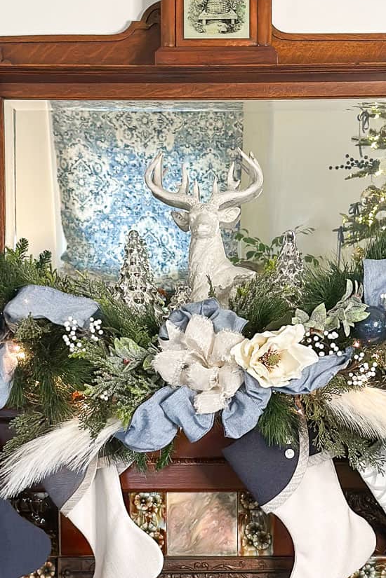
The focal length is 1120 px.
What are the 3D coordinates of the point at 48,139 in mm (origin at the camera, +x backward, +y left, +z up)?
(-2744, 346, 355)

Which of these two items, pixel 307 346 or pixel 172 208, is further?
pixel 172 208

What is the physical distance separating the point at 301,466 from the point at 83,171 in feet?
2.94

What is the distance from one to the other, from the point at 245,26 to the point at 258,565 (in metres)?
1.27

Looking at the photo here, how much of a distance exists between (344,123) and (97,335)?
88 cm

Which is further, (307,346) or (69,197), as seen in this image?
(69,197)

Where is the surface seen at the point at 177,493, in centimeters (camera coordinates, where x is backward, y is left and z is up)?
(-258, 4, -48)

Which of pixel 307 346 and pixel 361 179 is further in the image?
pixel 361 179

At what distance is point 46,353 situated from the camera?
230 centimetres

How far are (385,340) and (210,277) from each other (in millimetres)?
408

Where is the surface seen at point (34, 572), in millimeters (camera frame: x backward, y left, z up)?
(-2532, 365, -651)

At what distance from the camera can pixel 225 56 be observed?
8.87ft

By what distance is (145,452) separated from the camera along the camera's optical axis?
7.70 ft

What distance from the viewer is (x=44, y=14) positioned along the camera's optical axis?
2788mm

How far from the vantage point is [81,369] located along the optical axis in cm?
227

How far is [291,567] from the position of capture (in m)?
2.58

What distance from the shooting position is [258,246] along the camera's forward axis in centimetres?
265

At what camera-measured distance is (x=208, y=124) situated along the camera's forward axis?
2742 mm

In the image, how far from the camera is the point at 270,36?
8.90 ft

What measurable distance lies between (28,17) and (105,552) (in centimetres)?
130

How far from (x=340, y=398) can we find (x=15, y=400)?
2.20ft
